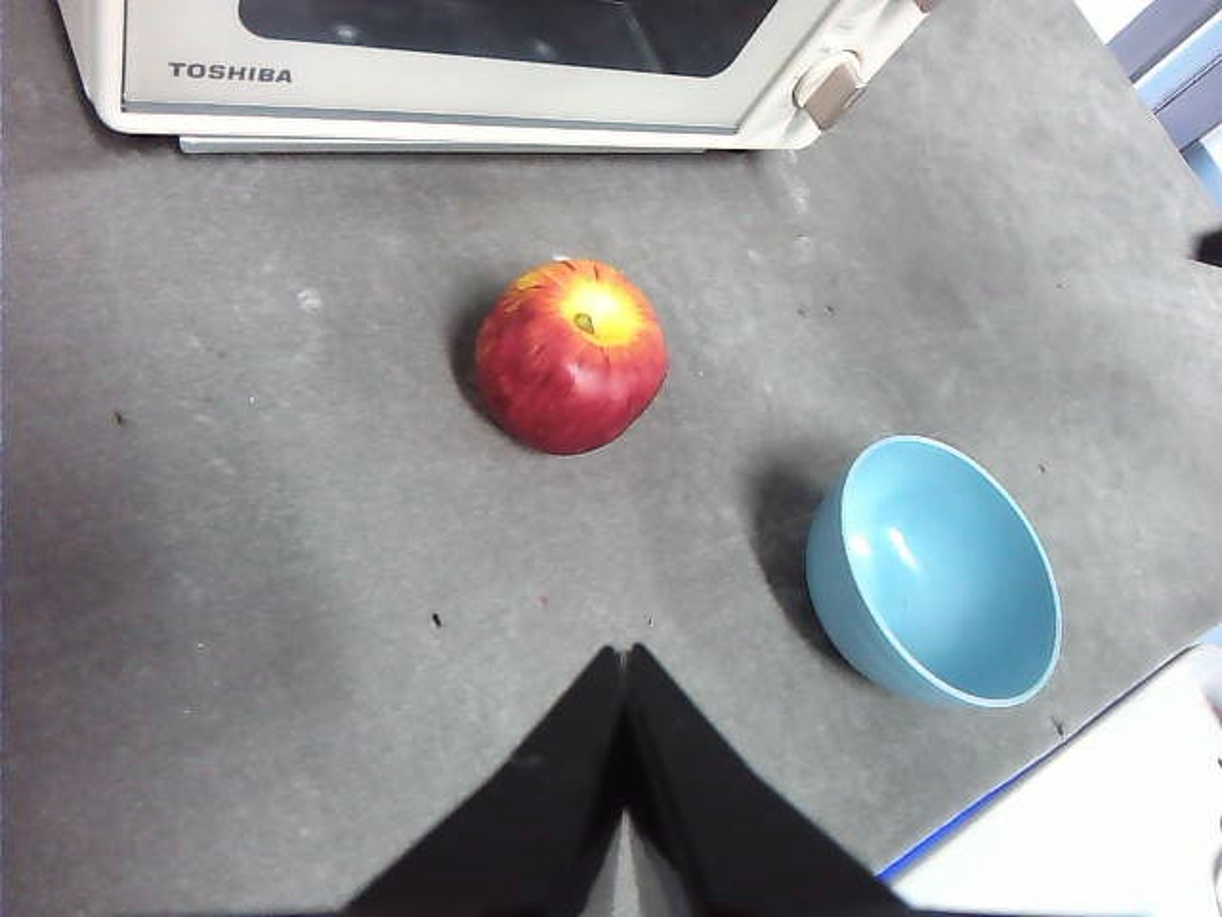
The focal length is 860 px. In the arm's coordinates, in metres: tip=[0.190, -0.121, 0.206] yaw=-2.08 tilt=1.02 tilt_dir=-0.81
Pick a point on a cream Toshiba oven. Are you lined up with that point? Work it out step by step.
Cream Toshiba oven: pixel (226, 75)
Going straight down, the gripper lands at: (363, 872)
Offset right in the image ≈ -0.102 m
Offset up in the image ≈ 0.240 m
Image right, in the arm's axes = (cos(yaw), sin(yaw)) = (cos(-2.08), sin(-2.08)) = (-0.487, -0.873)
Image up, in the arm's axes = (-sin(yaw), cos(yaw)) = (0.873, -0.487)
Move = offset right × image right + offset up × image up = -0.102 × (-0.487, -0.873) + 0.240 × (0.873, -0.487) = (0.259, -0.028) m
Target = tip + move = (0.190, -0.121) + (0.259, -0.028) = (0.449, -0.149) m
Distance to move = √(0.259² + (-0.028)²) = 0.261 m
Lined up (within 0.02 m)? 0.261 ≥ 0.02, so no
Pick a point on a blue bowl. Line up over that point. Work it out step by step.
Blue bowl: pixel (930, 583)
Going straight down, the gripper lands at: (363, 872)
Offset right in the image ≈ 0.249 m
Offset up in the image ≈ 0.143 m
Image right, in the arm's axes = (cos(yaw), sin(yaw)) = (cos(-2.08), sin(-2.08)) = (-0.487, -0.873)
Image up, in the arm's axes = (-sin(yaw), cos(yaw)) = (0.873, -0.487)
Move = offset right × image right + offset up × image up = 0.249 × (-0.487, -0.873) + 0.143 × (0.873, -0.487) = (0.004, -0.287) m
Target = tip + move = (0.190, -0.121) + (0.004, -0.287) = (0.194, -0.408) m
Distance to move = √(0.004² + (-0.287)²) = 0.287 m
Lined up before the move (within 0.02 m)? 0.287 ≥ 0.02, so no
